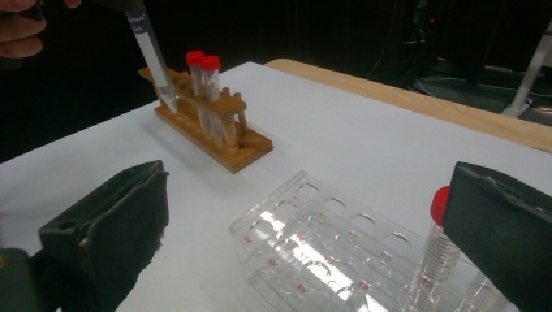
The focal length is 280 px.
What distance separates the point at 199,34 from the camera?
1241 mm

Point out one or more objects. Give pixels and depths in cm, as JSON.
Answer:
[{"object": "red-capped tube", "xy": [438, 251], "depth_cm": 13.9}, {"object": "held tube", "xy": [152, 55], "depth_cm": 25.2}, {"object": "wooden rack", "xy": [215, 134], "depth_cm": 36.1}]

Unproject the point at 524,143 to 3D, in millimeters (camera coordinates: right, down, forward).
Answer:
(323, -16, 365)

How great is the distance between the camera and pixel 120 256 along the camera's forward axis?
0.210ft

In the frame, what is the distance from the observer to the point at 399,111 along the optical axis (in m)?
0.423

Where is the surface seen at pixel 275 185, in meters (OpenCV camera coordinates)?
(0.000, 0.034, 0.329)

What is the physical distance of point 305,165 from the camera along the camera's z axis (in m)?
0.349

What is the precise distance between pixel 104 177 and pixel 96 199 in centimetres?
36.4

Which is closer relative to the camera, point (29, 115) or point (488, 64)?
point (29, 115)

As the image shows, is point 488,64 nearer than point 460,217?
No

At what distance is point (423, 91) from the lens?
1705 mm

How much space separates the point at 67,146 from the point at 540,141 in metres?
0.686

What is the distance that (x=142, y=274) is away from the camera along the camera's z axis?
25.5 centimetres

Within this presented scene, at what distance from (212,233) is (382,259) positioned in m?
0.172

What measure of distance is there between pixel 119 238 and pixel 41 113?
38.28 inches

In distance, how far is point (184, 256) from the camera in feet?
0.872

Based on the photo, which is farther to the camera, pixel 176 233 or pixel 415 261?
pixel 176 233

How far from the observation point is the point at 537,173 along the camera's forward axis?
295mm
